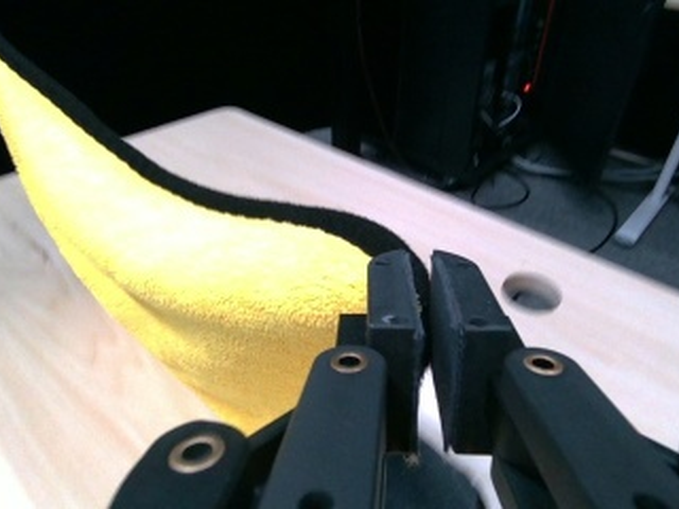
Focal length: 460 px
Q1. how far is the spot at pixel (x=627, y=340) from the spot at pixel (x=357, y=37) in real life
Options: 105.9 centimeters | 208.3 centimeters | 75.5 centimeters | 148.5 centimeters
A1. 148.5 centimeters

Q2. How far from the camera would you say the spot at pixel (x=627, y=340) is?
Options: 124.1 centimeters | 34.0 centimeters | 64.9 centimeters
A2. 34.0 centimeters

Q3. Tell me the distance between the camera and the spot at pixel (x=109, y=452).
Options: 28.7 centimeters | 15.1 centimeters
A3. 28.7 centimeters

